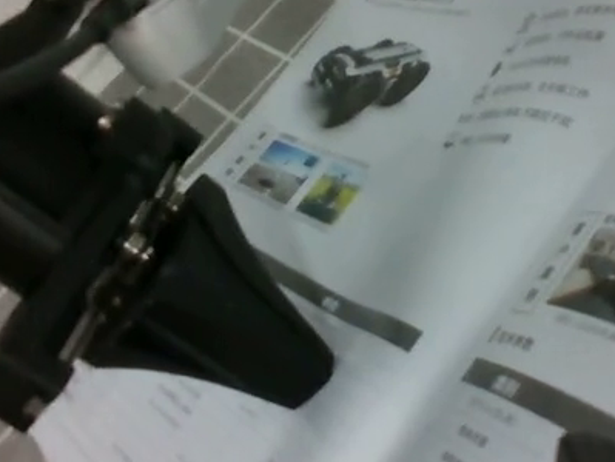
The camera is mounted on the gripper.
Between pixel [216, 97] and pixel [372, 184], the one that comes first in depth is pixel [372, 184].
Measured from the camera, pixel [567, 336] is 9.0 in away.
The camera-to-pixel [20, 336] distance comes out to 8.7 in.
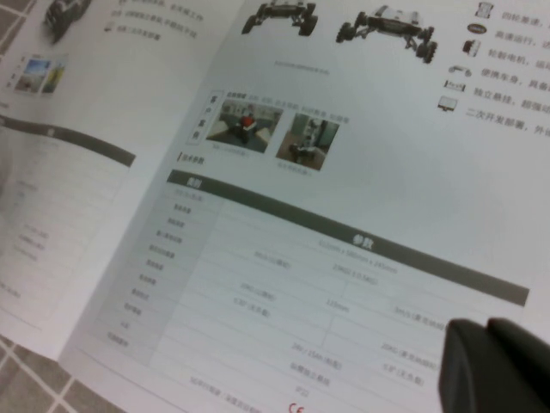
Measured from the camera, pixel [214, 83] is 11.3 in away.
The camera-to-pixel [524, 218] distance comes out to 8.5 in.
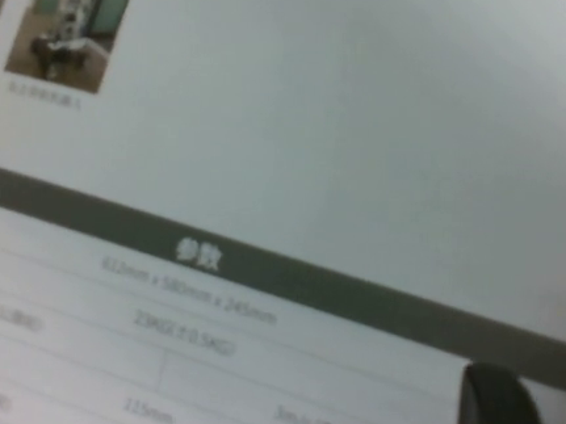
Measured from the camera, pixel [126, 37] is 6.4 in away.
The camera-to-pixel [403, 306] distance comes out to 5.4 in.
